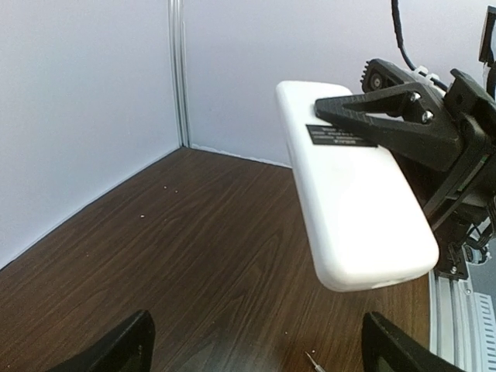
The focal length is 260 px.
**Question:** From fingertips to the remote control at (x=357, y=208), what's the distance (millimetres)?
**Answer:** 62 mm.

